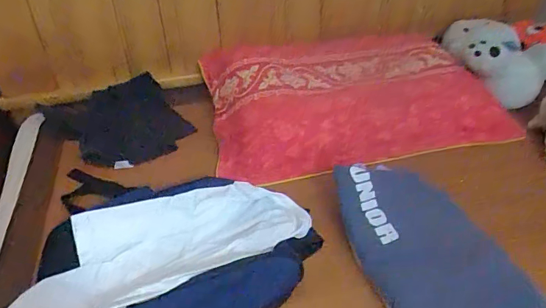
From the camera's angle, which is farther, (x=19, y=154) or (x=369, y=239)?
(x=19, y=154)

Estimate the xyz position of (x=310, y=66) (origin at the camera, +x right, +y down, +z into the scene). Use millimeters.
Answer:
(87, -201, 969)

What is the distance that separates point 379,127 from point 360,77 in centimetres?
12.9

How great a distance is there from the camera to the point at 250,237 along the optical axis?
670mm

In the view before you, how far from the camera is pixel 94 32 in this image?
1.140m

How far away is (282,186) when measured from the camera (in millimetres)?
812

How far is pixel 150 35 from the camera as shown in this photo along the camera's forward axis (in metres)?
1.330

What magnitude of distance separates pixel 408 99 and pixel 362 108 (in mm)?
109

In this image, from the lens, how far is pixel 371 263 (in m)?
0.657

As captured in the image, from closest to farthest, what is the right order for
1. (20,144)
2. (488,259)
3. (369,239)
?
(488,259) → (369,239) → (20,144)

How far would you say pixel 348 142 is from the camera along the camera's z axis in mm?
844

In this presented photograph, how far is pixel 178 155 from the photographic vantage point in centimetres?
87.5

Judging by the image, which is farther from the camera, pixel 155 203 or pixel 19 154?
pixel 19 154

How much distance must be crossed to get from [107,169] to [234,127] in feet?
0.886

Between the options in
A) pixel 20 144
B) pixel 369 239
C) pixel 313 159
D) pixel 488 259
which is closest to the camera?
pixel 488 259

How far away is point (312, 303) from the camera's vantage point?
2.072 ft

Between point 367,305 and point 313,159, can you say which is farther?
point 313,159

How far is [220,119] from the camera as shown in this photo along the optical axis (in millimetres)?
904

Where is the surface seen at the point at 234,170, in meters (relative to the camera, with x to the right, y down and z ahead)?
(-0.077, 0.033, 0.831)

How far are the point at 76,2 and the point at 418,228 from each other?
94.2 cm

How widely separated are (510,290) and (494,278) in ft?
0.081

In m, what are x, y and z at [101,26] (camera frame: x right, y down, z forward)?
(-0.457, -0.340, 1.116)

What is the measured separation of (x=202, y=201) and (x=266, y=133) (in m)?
0.204
